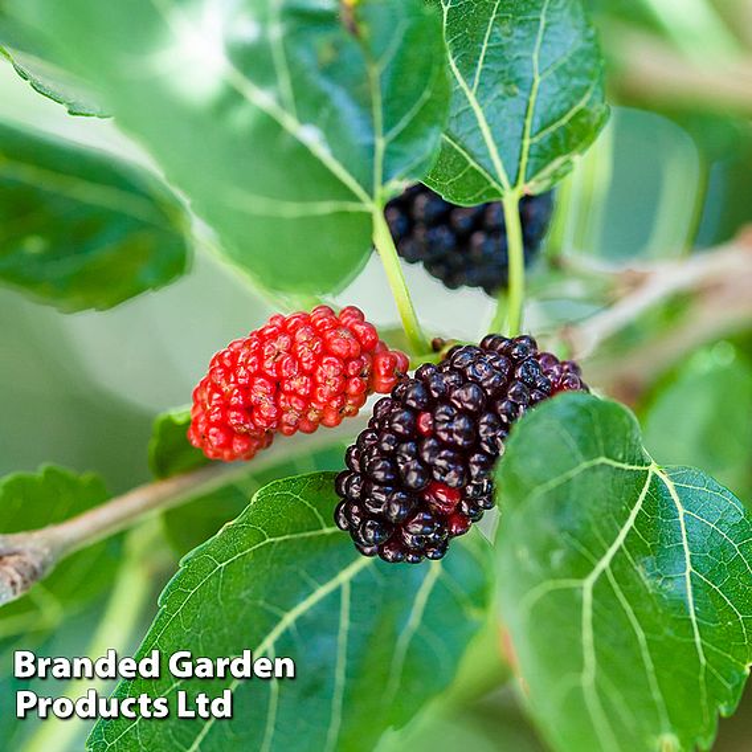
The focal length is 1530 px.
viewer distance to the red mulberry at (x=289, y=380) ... 13.8 cm
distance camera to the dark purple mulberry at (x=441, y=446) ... 13.3 cm
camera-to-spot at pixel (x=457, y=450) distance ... 13.3 cm
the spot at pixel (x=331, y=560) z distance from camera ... 15.1 cm
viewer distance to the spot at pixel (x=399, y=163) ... 13.3 cm
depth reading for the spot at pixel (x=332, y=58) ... 12.5 cm
